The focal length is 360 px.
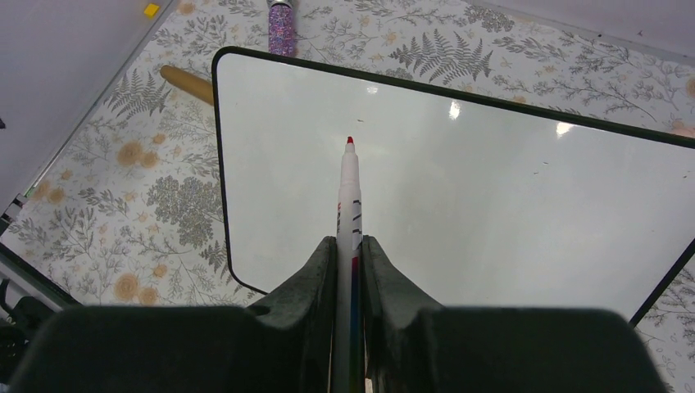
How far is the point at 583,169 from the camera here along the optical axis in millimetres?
255

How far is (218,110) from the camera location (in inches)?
13.92

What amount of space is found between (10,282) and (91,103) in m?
0.326

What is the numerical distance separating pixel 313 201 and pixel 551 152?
0.706ft

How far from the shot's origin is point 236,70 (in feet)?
1.066

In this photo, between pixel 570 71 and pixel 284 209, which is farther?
pixel 570 71

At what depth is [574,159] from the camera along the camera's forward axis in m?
0.254

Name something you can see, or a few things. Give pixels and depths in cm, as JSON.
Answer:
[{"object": "bare whiteboard", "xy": [508, 205], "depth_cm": 28.7}]

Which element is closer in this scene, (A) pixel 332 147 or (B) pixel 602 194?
(B) pixel 602 194

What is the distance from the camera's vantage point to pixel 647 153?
0.235 m

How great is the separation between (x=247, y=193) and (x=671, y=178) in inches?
14.34

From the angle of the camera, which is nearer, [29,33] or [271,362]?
[271,362]

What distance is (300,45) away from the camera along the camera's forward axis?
597 millimetres

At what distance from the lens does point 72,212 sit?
1.867 ft

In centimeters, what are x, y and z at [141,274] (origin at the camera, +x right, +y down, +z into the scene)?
(-30.9, 10.9, 51.8)

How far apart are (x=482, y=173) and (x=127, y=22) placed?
0.764 meters

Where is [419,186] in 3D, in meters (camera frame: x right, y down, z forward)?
(0.059, -0.013, 0.309)

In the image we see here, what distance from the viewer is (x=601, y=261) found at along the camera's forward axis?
0.280 m
